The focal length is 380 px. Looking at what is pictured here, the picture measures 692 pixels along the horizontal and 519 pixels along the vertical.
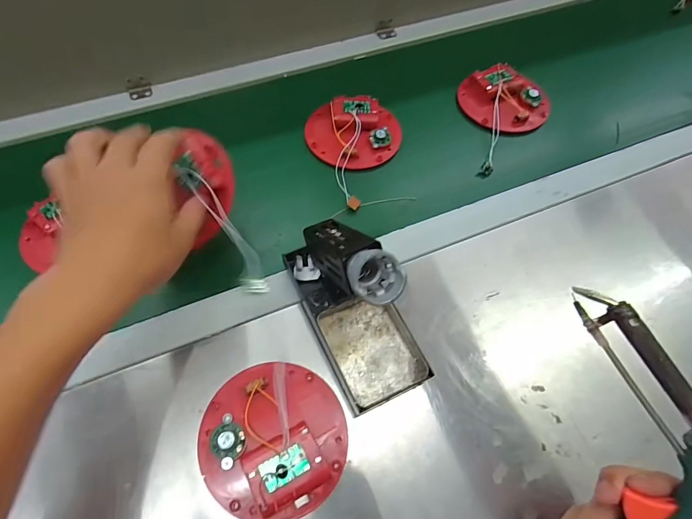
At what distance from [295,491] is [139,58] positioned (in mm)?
580

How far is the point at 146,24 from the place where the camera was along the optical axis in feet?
1.70

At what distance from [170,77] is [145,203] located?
409mm

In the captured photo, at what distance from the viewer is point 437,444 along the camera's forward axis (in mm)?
571

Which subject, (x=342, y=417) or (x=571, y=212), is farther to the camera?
(x=571, y=212)

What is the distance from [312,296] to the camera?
37.1cm

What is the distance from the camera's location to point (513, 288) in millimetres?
405

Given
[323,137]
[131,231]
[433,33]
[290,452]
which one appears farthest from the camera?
[433,33]

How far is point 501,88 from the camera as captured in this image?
21.56 inches

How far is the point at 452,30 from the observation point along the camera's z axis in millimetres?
642

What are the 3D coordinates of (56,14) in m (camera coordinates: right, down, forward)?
(-0.348, -0.293, 0.446)

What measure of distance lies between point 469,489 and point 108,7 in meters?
0.81

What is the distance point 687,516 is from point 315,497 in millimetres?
234

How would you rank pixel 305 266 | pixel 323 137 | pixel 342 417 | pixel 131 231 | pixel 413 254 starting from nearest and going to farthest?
pixel 131 231
pixel 342 417
pixel 305 266
pixel 413 254
pixel 323 137

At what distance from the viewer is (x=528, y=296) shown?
39.6 centimetres

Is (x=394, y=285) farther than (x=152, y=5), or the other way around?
(x=152, y=5)

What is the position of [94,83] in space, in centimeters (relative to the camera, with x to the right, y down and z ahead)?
(-34.2, -23.8, 50.4)

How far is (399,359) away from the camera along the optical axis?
0.34 meters

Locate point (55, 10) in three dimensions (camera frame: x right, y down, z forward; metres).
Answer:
(-0.347, -0.296, 0.443)

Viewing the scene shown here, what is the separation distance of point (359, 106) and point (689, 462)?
459mm

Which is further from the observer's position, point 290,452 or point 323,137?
point 323,137

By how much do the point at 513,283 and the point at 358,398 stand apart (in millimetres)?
207

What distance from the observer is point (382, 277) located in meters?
0.28
